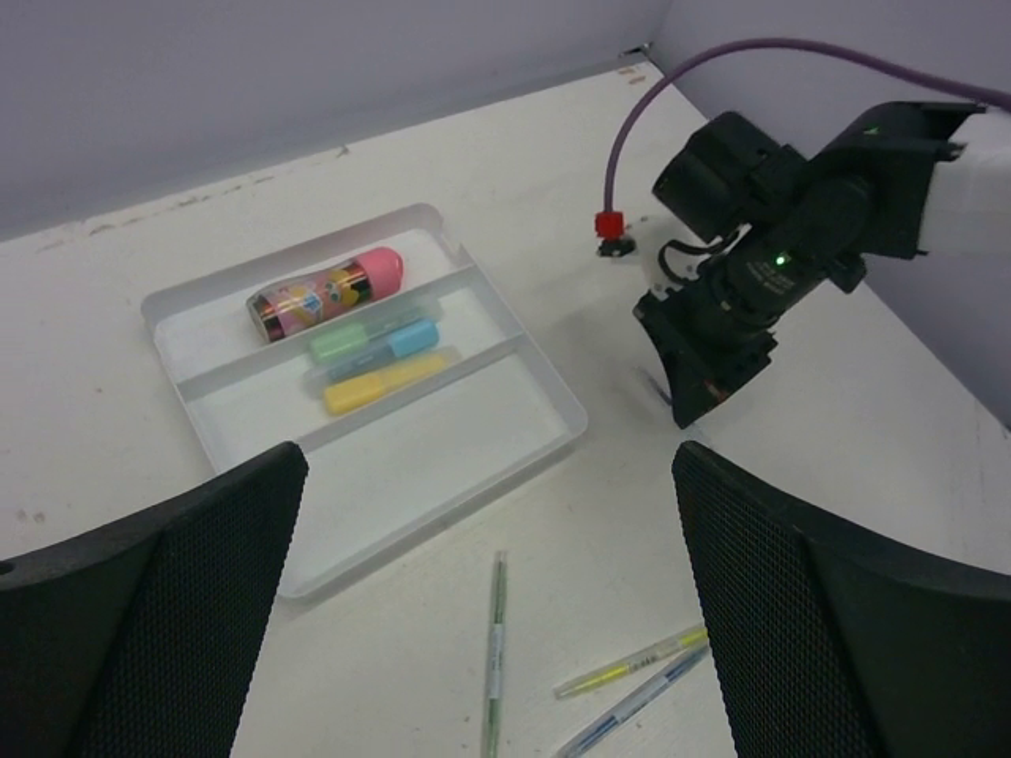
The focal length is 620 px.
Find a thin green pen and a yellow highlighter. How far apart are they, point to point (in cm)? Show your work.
Thin green pen: at (493, 709), depth ≈ 41.6 cm
Yellow highlighter: at (345, 395), depth ≈ 48.3 cm
Difference in the image plane ≈ 24.3 cm
Depth difference = 48.3 - 41.6 = 6.7 cm
Total distance = sqrt(difference in the image plane^2 + depth difference^2) = sqrt(24.3^2 + 6.7^2) = 25.2 cm
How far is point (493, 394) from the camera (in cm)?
53.1
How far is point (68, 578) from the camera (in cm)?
7.4
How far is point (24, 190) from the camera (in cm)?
51.3
